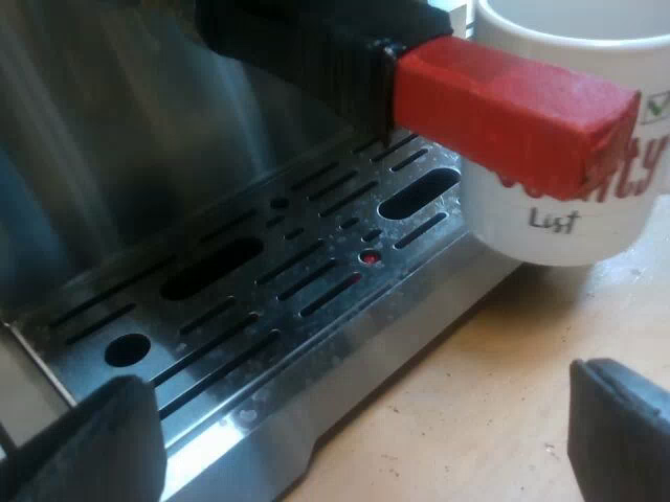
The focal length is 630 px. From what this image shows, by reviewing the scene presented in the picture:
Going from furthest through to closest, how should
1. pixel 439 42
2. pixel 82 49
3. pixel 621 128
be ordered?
pixel 82 49, pixel 439 42, pixel 621 128

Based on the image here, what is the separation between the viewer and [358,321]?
0.27m

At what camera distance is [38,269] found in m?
0.28

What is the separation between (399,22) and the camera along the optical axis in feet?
0.46

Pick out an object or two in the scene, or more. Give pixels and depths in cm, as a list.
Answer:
- wooden table (492, 388): 30.8 cm
- mug (566, 225): 26.0 cm

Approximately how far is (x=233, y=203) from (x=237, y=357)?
0.11m

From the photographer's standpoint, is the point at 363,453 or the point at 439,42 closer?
the point at 439,42

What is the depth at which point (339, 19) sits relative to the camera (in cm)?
14.5

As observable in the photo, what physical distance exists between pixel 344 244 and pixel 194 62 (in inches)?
4.26

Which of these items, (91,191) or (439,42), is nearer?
(439,42)

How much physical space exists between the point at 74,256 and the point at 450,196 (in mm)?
186

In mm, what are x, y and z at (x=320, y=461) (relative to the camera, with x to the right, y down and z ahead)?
(-10, 87, 284)

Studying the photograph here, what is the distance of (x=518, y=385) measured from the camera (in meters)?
0.31

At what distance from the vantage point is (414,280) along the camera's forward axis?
0.947 ft

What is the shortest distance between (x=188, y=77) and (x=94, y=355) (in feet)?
0.43

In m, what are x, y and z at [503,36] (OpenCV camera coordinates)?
(0.059, -0.085, 0.235)

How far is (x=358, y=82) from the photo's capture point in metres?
0.14

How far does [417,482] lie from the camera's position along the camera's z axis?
0.898ft
